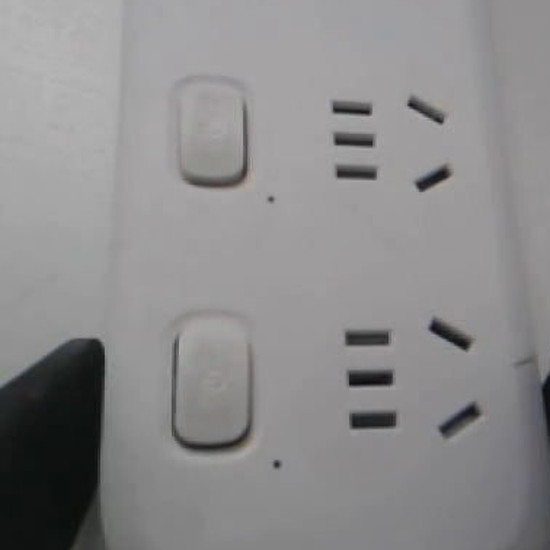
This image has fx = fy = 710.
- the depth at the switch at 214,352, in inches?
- Approximately 4.2in.
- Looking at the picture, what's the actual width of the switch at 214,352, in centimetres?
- It measures about 1.1cm.
